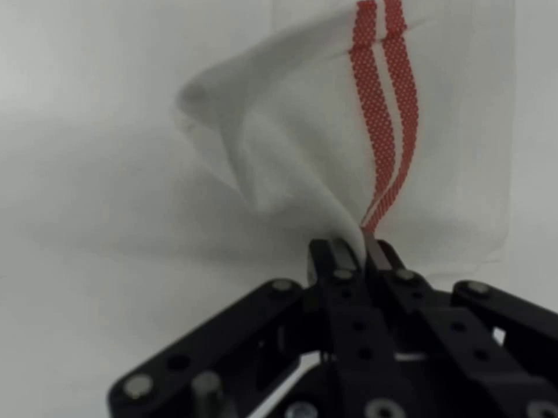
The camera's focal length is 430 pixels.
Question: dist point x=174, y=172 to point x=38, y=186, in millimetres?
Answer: Approximately 69 millimetres

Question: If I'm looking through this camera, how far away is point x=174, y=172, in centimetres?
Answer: Approximately 22.9 centimetres

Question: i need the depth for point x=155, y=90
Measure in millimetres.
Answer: Approximately 217 millimetres

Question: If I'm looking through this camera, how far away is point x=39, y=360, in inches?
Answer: Approximately 9.4 inches

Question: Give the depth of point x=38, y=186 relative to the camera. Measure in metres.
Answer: Approximately 0.216 metres

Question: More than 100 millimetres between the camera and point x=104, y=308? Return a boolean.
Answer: True

